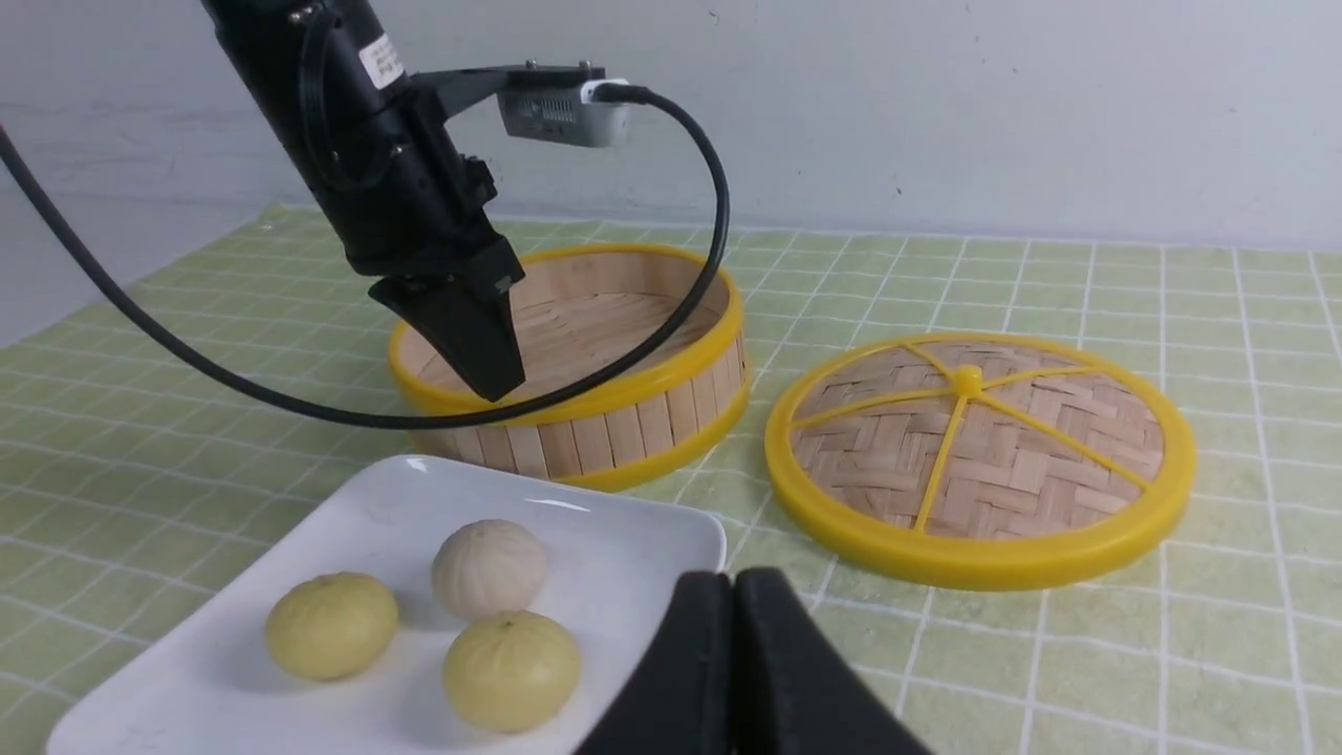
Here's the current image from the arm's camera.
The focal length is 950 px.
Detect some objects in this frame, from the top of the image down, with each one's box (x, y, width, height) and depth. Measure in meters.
1. round bamboo steamer basket: [389, 244, 361, 247]; 0.675 m
2. round bamboo steamer basket: [765, 333, 431, 257]; 0.480 m
3. white tray: [47, 456, 679, 299]; 0.433 m
4. beige round potato: [264, 571, 135, 111]; 0.419 m
5. beige round potato: [442, 610, 139, 124]; 0.378 m

